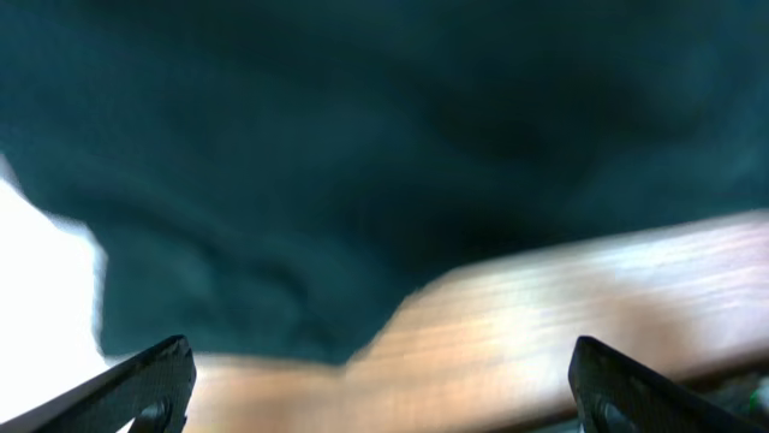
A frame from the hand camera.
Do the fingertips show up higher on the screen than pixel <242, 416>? yes
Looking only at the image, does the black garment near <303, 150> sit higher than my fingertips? yes
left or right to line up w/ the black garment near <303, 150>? left
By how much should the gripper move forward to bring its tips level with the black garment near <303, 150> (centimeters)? 11.1 centimeters
